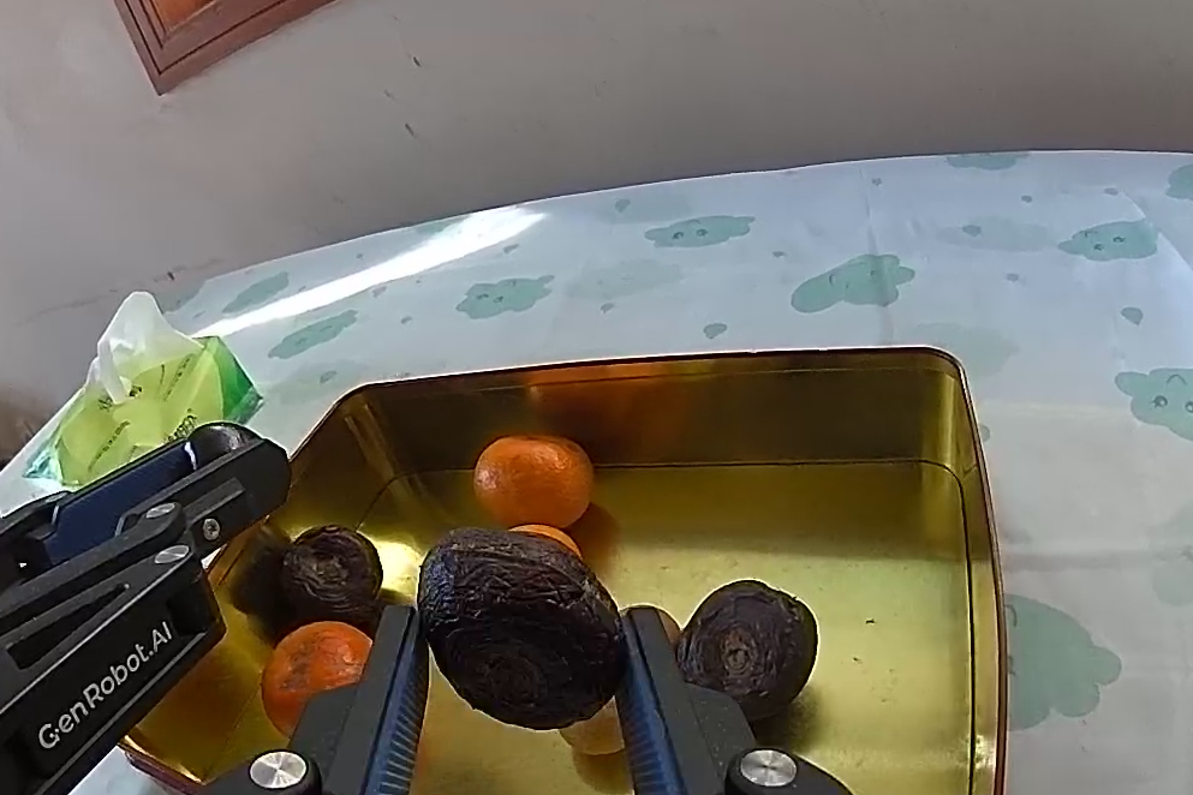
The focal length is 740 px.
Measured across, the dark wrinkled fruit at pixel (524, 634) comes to 30 mm.
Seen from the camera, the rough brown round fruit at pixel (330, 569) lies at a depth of 258 mm.
